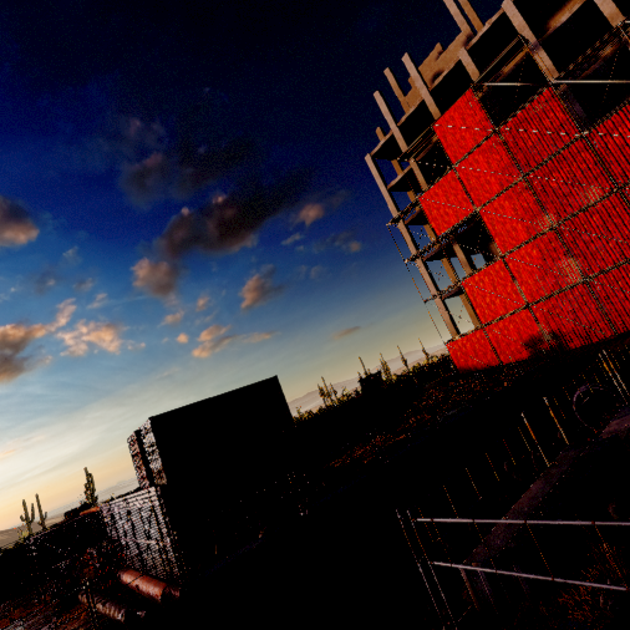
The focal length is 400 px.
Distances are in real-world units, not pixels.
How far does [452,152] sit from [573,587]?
102 feet

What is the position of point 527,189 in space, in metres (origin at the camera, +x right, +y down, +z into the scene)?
(15.66, -9.28, 28.46)

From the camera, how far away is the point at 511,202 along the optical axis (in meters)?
27.4

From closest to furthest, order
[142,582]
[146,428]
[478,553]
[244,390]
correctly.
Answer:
1. [478,553]
2. [142,582]
3. [146,428]
4. [244,390]

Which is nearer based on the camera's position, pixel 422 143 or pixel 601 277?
pixel 601 277

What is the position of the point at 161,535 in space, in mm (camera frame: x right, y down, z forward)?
(-4335, 6227, 11660)

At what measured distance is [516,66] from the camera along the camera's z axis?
90.3ft

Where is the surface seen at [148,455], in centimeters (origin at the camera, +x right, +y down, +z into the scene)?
(-727, 611, 1802)

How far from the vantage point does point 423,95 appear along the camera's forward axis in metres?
33.2

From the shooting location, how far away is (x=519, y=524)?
5.34 meters

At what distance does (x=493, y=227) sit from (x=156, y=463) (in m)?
26.2

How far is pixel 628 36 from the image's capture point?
20.9m

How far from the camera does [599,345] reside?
23058 mm

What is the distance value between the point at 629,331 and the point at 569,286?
14.1 feet

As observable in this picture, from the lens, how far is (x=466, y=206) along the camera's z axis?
30.0 meters

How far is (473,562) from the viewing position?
495 cm

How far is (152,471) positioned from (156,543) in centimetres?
705

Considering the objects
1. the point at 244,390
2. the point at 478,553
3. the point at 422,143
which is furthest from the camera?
the point at 422,143

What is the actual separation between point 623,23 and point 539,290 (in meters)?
15.8

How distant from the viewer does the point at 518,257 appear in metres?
27.7

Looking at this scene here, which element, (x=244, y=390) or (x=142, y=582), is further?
(x=244, y=390)

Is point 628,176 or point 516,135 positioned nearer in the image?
point 628,176

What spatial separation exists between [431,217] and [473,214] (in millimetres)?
3798
